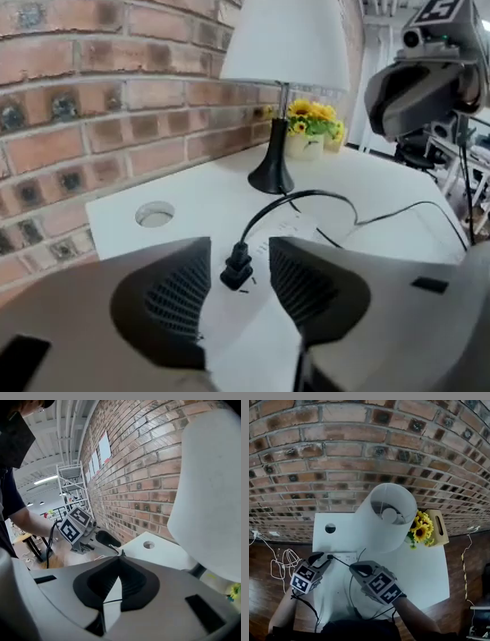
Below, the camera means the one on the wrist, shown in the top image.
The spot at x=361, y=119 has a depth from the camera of 272.8 centimetres.
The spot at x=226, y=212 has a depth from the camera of 26.7 centimetres.
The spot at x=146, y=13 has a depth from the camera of 14.0 centimetres.
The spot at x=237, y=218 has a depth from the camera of 25.9 centimetres.
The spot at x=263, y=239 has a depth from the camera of 19.0 centimetres.
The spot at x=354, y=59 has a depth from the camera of 152.3 centimetres.
